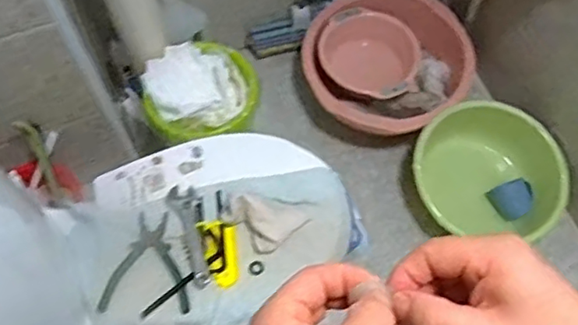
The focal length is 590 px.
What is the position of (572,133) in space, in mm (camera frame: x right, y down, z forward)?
(592, -61, 1238)

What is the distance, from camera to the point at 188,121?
1243 mm

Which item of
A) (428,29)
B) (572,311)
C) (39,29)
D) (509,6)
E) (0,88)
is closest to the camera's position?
(572,311)

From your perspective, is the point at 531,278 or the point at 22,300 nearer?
the point at 531,278

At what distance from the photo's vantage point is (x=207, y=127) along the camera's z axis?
1233mm

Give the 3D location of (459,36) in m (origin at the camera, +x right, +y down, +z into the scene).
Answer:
(0.397, -0.296, 1.383)

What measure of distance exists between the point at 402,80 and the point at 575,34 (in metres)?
0.444

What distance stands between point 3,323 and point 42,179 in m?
0.483

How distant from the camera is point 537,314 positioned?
12.06 inches

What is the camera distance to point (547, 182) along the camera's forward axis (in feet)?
4.357

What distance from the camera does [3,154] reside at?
4.052 feet

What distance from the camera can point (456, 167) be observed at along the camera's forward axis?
55.97 inches

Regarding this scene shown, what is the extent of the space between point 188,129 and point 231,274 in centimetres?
39.7

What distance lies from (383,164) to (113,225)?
0.675 metres

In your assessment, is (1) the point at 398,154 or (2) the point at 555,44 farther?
(1) the point at 398,154

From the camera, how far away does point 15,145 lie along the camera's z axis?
1.235 metres

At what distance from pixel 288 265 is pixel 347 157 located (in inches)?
21.29

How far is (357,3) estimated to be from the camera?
4.669 ft

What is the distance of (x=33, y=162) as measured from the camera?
4.169 ft

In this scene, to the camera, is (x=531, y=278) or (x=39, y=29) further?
(x=39, y=29)

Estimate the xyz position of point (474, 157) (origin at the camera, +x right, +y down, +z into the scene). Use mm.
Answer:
(439, -12, 1400)

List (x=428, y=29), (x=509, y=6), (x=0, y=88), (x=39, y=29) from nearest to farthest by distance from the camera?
(x=39, y=29), (x=0, y=88), (x=509, y=6), (x=428, y=29)

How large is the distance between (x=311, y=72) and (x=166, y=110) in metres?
0.369
